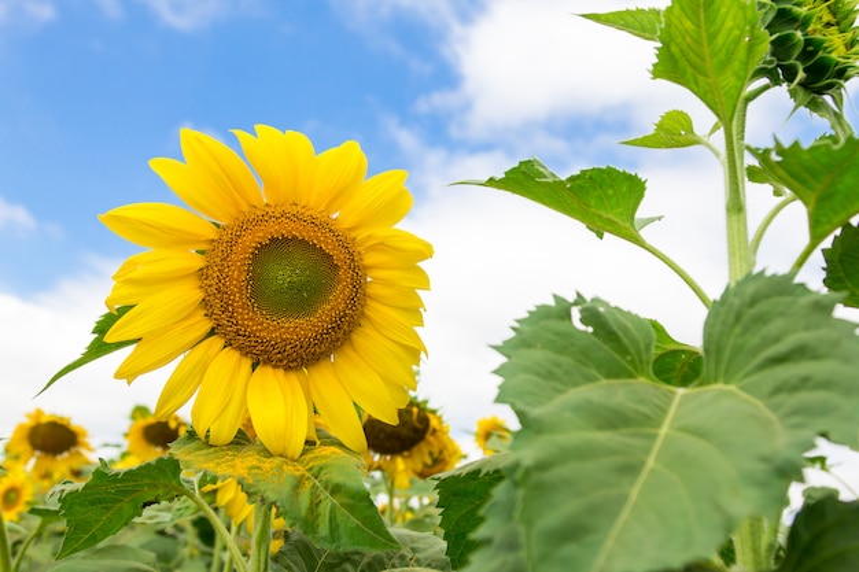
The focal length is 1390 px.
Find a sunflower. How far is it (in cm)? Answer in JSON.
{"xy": [273, 288], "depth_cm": 84.3}
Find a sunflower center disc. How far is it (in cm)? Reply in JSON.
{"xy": [283, 286], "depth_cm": 84.3}
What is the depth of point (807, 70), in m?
0.81
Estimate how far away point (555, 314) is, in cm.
63.9
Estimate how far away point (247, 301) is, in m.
0.83
